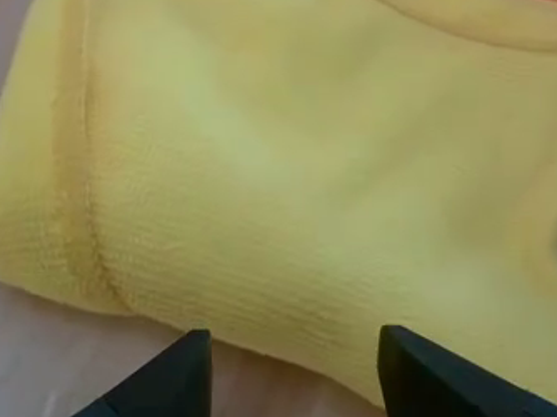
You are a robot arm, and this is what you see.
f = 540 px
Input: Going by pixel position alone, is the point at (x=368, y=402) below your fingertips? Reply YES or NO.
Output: YES
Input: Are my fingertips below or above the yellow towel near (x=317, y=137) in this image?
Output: below
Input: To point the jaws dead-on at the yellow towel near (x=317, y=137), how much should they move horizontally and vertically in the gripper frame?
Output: 0.009 m right; 0.037 m up
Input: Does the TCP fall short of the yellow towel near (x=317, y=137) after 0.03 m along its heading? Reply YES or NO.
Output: YES
